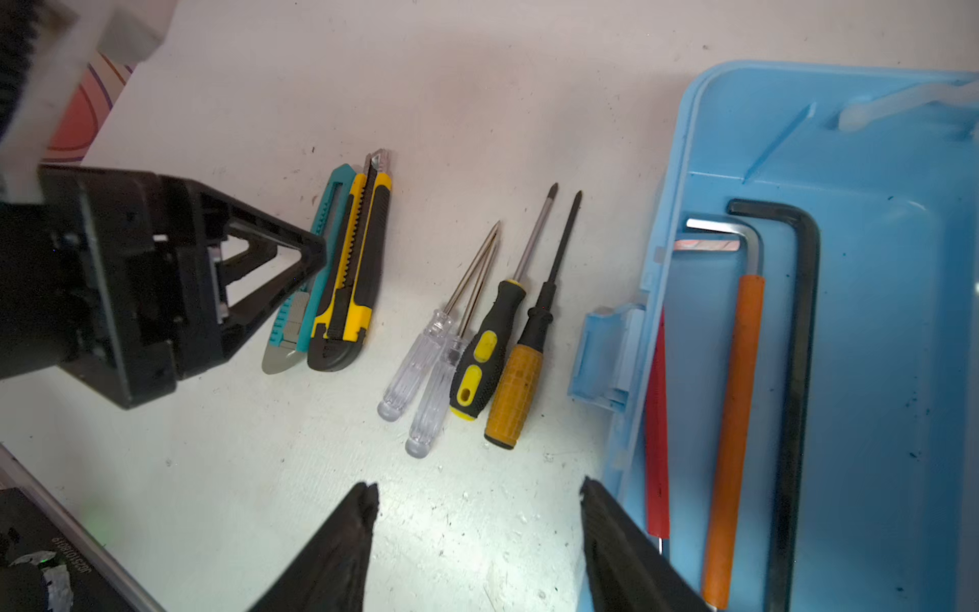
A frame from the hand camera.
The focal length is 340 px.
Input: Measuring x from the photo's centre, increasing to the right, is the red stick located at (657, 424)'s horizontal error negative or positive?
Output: Positive.
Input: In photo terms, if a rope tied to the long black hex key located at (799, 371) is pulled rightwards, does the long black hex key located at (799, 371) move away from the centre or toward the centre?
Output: Away from the centre.
